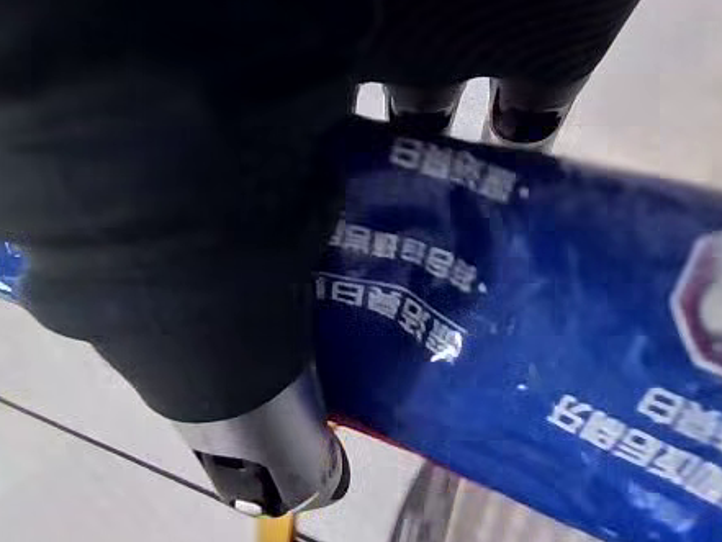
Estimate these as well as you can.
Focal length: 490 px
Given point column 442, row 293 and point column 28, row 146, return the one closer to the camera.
point column 28, row 146
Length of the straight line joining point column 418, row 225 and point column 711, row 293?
approximately 0.051 metres
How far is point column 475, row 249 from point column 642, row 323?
approximately 0.031 metres
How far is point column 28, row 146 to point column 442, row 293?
approximately 0.070 metres
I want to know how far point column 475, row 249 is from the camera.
approximately 0.096 metres
